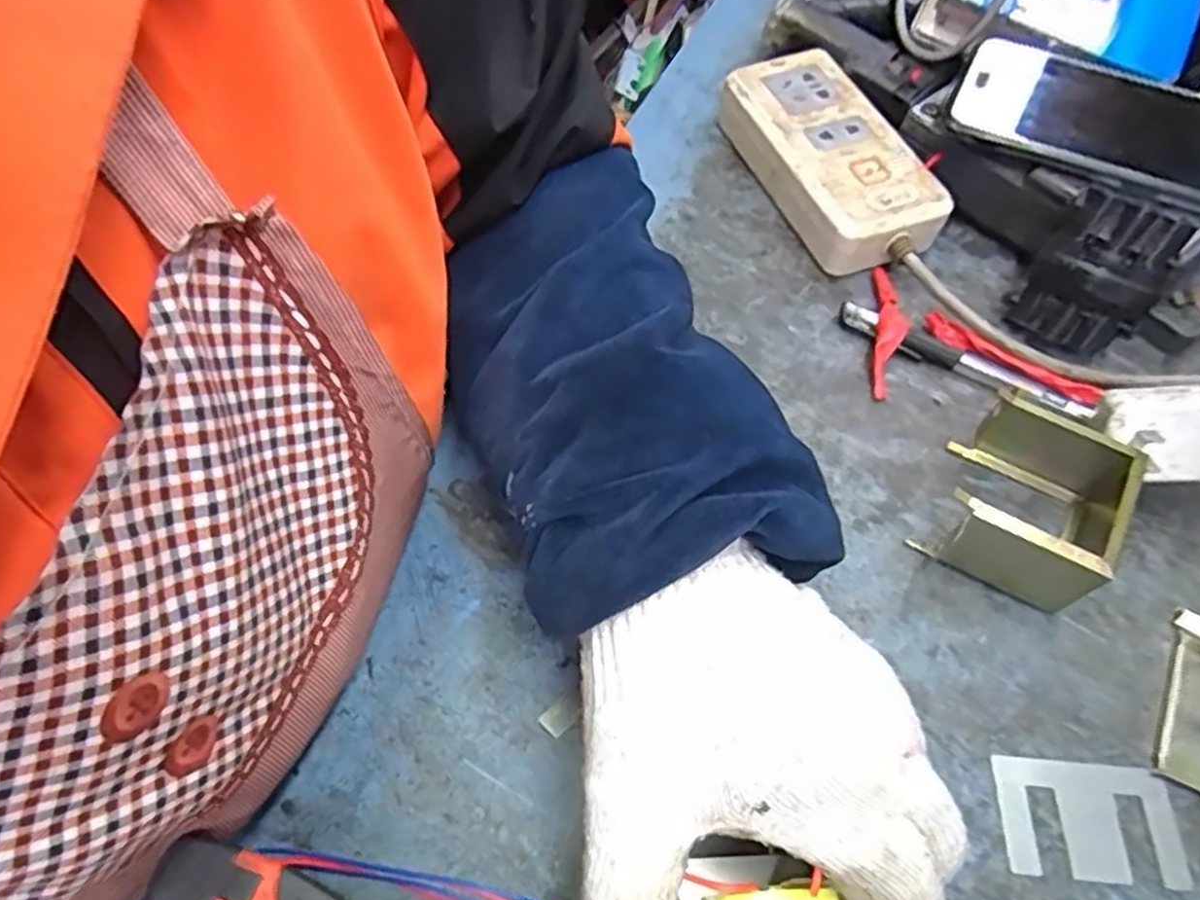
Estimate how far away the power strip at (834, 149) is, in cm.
42.6
